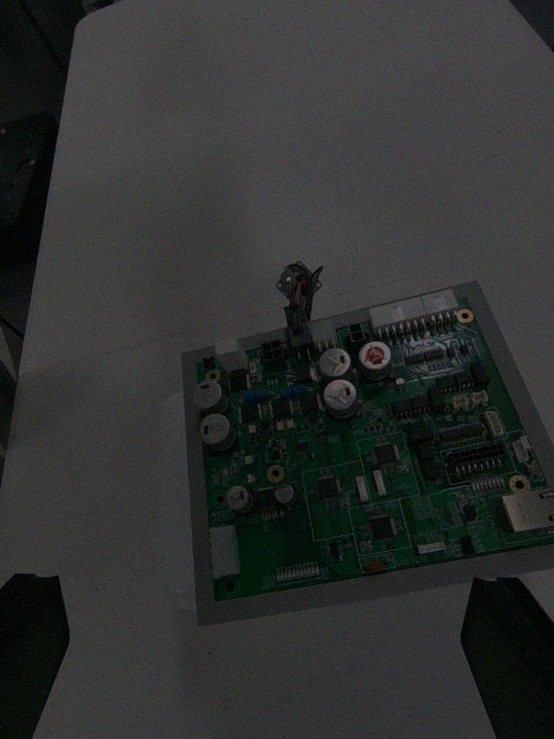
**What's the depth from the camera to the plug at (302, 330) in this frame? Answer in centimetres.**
27.4

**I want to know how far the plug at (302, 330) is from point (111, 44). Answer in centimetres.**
91.8

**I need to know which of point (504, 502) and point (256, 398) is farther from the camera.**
point (256, 398)

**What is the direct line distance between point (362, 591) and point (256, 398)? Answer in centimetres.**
11.9

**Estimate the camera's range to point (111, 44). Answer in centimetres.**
87.3

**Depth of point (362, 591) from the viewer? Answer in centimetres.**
21.8

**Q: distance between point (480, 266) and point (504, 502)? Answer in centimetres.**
30.4

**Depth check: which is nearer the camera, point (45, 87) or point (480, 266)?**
point (480, 266)

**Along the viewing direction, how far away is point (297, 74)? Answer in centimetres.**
67.6

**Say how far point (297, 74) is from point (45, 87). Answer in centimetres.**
238.4

